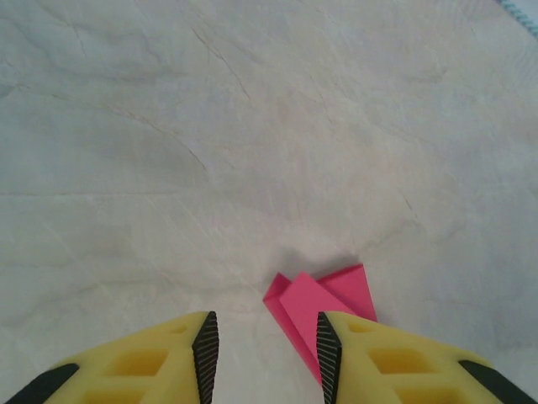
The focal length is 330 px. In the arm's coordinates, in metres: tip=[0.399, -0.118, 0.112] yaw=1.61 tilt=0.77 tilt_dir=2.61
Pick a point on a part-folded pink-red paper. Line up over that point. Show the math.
Part-folded pink-red paper: at (296, 302)
Spot straight below the gripper: (184, 296)
Offset right in the picture ~ 0.062 m
Offset up in the picture ~ -0.005 m
Picture right, in the arm's axes = (cos(yaw), sin(yaw)) = (cos(1.61), sin(1.61)) = (-0.039, 0.999)
Picture up, in the arm's axes = (-sin(yaw), cos(yaw)) = (-0.999, -0.039)
Move = offset right * picture right + offset up * picture up = 0.062 * (-0.039, 0.999) + (-0.005) * (-0.999, -0.039) = (0.003, 0.062) m
New position = tip + move = (0.399, -0.118) + (0.003, 0.062) = (0.402, -0.056) m
Distance to move = sqrt(0.003**2 + 0.062**2) = 0.062 m
Lined up before the move (within 0.02 m)? 0.062 >= 0.02, so no
